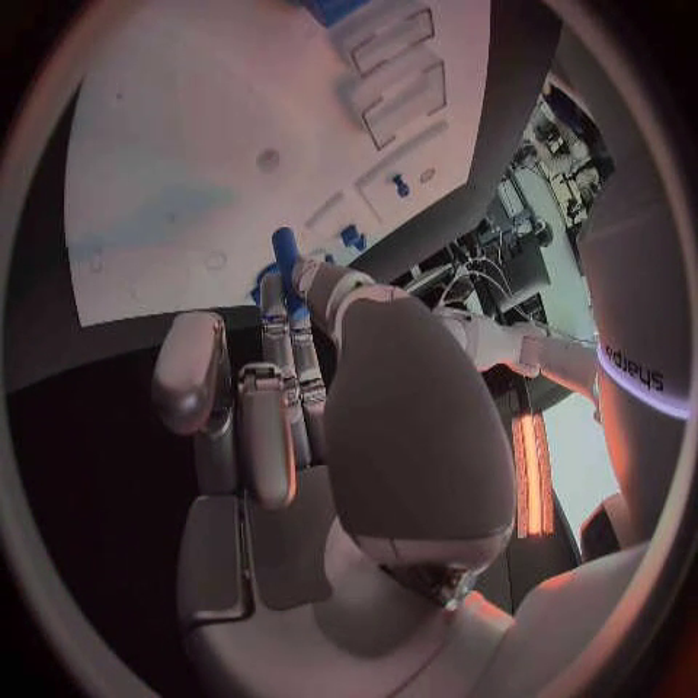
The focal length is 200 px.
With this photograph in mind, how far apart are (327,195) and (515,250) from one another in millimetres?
1520

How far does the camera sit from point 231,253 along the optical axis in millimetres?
181

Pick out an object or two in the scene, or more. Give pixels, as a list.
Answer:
- board (189, 133)

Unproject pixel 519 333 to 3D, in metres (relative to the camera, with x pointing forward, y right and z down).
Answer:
(0.374, 0.435, -0.027)

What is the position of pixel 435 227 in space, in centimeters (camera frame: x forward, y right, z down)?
(40.5, 21.5, -22.7)

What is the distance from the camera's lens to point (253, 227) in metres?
0.168

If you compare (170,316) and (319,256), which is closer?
(170,316)

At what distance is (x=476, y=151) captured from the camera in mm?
188

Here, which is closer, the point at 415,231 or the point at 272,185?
the point at 272,185

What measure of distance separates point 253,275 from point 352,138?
0.181 m

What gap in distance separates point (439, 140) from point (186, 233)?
260 millimetres

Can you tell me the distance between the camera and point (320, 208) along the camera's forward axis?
193mm

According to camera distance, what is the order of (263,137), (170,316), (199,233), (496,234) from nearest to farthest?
(263,137), (199,233), (170,316), (496,234)

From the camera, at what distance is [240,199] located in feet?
0.433

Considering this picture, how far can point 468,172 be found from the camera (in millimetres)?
232

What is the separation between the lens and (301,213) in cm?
18.7

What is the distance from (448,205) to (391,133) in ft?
0.924

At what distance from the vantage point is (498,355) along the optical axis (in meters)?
0.372
